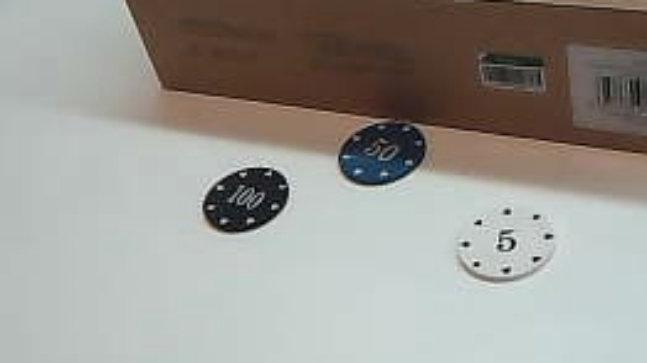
Question: If the robot shifts sideways to the camera's right, does it go toward or away from the white chip seen at (509,243)?
1) toward
2) away from
Answer: 1

Question: If a printed copy of the photo were rotated by 180 degrees twice, where would the white chip seen at (509,243) be, right or left?
1) left
2) right
Answer: 2

